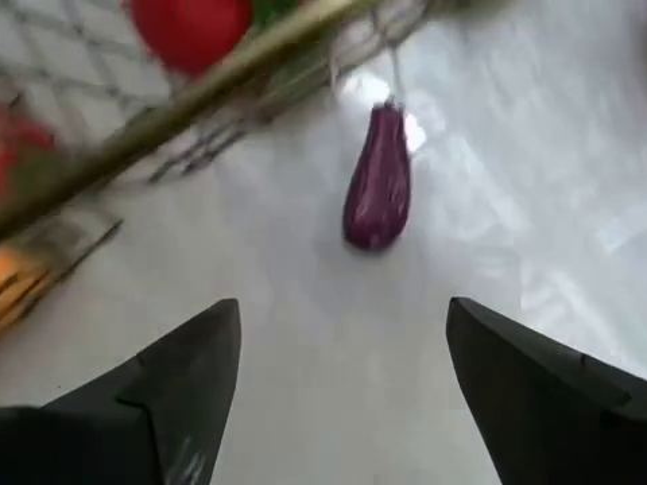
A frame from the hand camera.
From where the picture was taken, the point at column 43, row 394 is about 8.3 inches away.
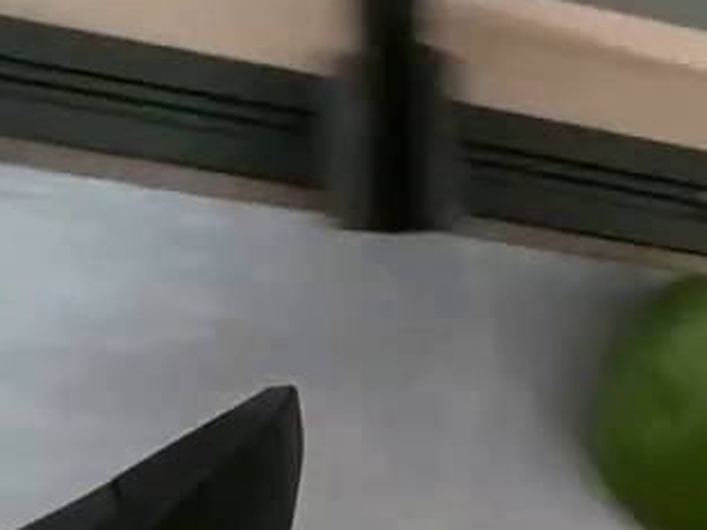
From where the picture was taken, the point at column 444, row 358 is about 6.4 inches away.
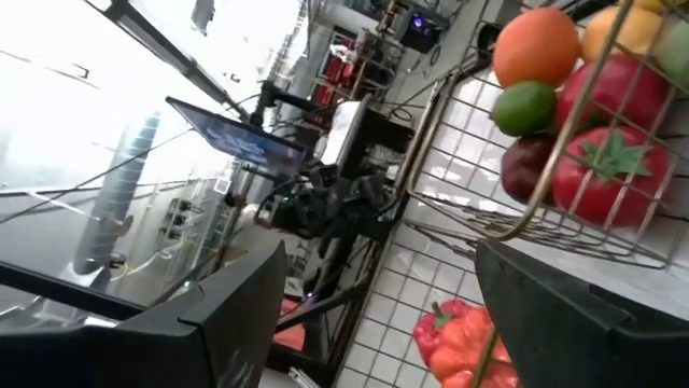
From where the picture was taken, the point at column 97, row 267 is about 158.1 inches away.
